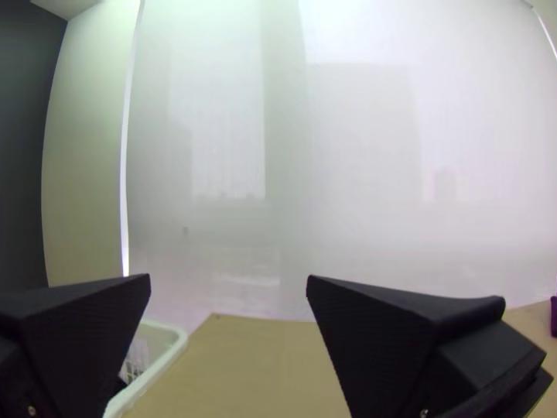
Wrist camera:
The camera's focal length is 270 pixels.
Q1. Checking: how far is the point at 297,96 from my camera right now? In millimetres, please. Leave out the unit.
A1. 692

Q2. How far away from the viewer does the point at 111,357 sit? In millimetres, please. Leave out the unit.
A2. 62

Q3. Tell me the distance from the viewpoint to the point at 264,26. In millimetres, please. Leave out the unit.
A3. 696

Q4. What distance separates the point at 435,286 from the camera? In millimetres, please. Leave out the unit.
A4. 645

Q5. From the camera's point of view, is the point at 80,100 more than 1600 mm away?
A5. Nope.

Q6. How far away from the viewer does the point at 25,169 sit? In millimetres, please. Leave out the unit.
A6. 757

